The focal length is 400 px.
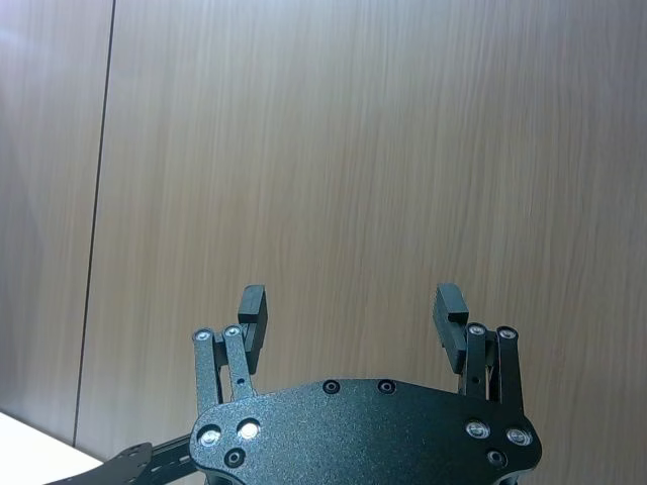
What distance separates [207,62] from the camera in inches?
20.29

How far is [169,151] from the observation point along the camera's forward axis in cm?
53.8

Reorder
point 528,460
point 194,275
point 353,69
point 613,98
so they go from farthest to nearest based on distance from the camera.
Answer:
point 194,275
point 353,69
point 613,98
point 528,460

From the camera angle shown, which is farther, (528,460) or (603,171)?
(603,171)

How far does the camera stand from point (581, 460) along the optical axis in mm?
333

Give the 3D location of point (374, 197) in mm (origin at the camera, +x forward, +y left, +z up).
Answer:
(419, -52, 47)

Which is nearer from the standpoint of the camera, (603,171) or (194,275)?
(603,171)

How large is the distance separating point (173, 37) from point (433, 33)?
0.35 metres

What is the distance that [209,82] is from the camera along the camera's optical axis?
51.3 centimetres

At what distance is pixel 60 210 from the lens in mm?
628

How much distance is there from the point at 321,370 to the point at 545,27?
40.1 centimetres

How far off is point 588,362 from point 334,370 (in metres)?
0.24

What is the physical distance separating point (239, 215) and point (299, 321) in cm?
15.0

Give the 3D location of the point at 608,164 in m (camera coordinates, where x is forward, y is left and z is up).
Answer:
(0.339, -0.244, 0.067)

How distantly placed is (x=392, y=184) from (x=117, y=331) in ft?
1.44

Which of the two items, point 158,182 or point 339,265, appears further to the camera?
point 158,182

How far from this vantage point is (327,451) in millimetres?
108

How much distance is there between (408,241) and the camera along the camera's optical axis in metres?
0.40

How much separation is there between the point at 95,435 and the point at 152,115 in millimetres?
470

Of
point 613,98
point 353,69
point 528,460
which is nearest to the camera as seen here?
point 528,460

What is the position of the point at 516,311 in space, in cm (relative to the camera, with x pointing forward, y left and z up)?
(36.1, -17.5, -6.4)

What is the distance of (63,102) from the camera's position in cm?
63.3

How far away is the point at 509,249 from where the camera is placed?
36.7cm
